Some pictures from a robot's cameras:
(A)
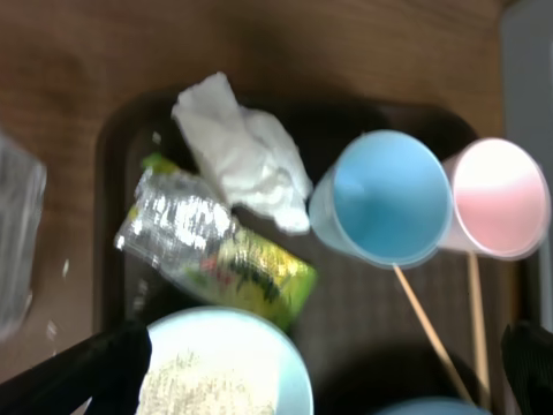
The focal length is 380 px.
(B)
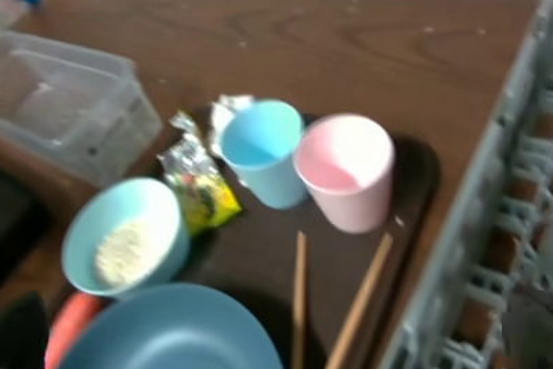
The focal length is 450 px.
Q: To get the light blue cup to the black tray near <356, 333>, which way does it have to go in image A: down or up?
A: Down
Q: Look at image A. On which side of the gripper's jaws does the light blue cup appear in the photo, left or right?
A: Right
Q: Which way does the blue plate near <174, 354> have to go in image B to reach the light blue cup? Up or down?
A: Up
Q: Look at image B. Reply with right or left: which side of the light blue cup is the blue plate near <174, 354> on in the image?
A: Left
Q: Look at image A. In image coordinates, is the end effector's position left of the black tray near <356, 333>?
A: Yes
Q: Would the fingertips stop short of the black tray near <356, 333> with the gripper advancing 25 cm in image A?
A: No
